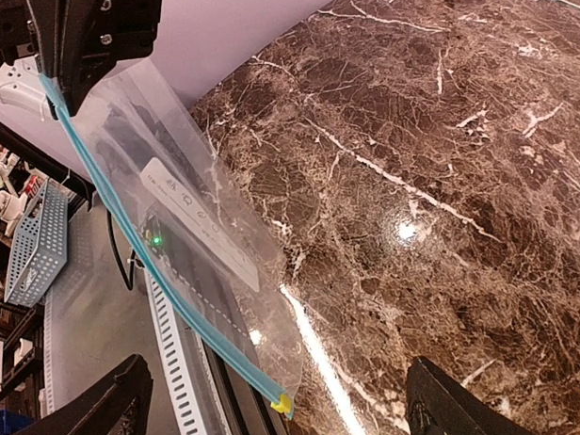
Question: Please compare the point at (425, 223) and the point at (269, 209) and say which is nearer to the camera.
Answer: The point at (425, 223).

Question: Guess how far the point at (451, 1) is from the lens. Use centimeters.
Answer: Approx. 38.3 centimetres.

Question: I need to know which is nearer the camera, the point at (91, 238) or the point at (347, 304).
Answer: The point at (347, 304).

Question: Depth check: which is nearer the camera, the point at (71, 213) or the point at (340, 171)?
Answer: The point at (340, 171).

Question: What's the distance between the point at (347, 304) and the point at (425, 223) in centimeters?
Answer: Approx. 10.0 centimetres.

